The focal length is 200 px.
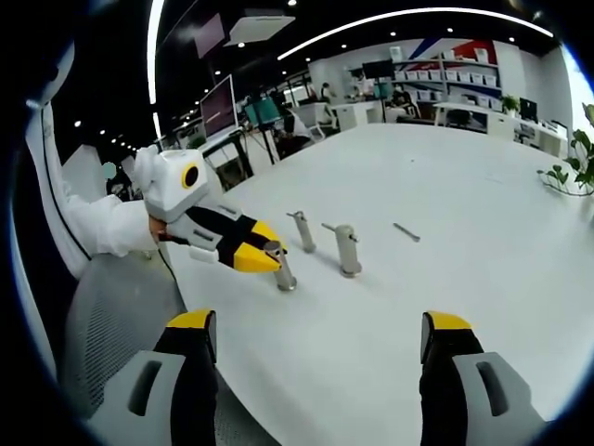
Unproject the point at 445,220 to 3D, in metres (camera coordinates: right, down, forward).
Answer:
(0.212, -0.010, 0.253)

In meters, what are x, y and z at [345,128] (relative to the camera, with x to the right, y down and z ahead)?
(0.671, -1.808, 3.260)

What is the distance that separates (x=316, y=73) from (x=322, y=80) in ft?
0.982

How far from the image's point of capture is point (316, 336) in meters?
0.177

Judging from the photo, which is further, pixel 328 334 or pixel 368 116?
pixel 368 116

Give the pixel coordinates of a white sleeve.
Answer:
(103,224)

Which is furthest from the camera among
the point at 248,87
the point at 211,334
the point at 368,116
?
the point at 368,116

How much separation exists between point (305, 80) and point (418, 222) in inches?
226.96

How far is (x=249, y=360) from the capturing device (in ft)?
0.544

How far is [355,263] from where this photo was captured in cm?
22.0

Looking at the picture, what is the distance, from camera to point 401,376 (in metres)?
0.119

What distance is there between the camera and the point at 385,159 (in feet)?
1.644

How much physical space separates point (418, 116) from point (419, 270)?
4.951 meters

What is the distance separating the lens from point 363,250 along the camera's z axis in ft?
0.844

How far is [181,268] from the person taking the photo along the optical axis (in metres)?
0.331

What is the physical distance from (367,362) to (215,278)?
0.252 meters

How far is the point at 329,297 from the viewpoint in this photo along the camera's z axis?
212 millimetres

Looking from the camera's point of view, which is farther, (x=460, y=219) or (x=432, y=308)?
(x=460, y=219)
